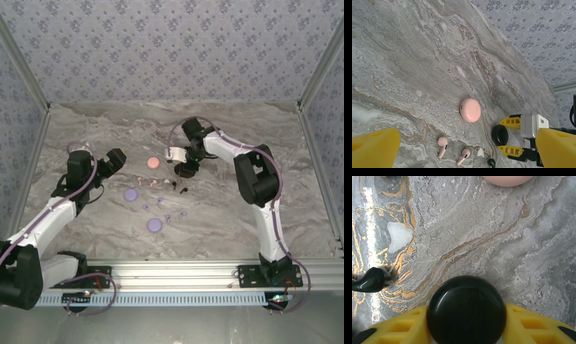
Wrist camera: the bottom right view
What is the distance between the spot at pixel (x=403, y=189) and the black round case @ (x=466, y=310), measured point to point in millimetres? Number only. 91
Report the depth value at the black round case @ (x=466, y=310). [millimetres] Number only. 78
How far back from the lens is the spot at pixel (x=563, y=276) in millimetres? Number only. 100
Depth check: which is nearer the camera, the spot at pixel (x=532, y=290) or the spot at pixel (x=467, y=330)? spot at pixel (x=467, y=330)
